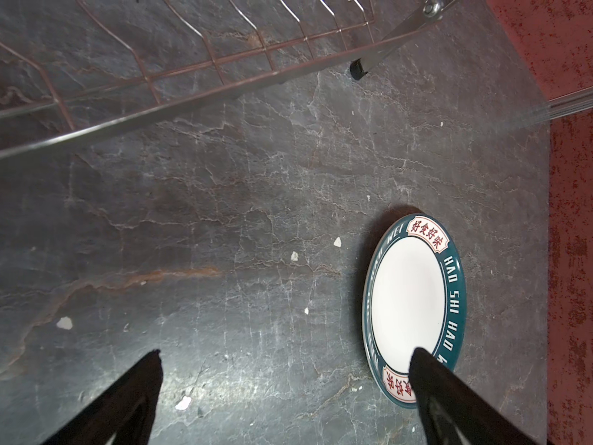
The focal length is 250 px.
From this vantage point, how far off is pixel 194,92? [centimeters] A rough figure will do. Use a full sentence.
The distance between the camera and pixel 194,92 comes out to 17 cm.
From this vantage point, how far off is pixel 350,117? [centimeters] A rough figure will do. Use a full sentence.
The distance between the camera and pixel 350,117 comes out to 25 cm.
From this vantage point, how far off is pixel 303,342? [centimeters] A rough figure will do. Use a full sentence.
The distance between the camera and pixel 303,342 comes out to 20 cm.
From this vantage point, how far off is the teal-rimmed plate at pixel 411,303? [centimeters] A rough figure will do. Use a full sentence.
The distance between the camera and the teal-rimmed plate at pixel 411,303 comes out to 28 cm.
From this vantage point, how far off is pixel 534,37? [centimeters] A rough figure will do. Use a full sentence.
The distance between the camera and pixel 534,37 comes out to 53 cm.
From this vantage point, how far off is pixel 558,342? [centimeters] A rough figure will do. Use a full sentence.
The distance between the camera and pixel 558,342 comes out to 57 cm.
